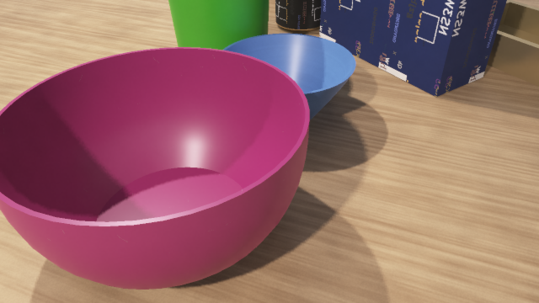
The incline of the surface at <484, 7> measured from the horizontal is 90 deg.
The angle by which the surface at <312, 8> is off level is 90 deg.
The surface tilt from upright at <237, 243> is 11 deg.
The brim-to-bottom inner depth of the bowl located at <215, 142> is 6.7 centimeters.
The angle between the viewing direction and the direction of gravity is 53 deg.
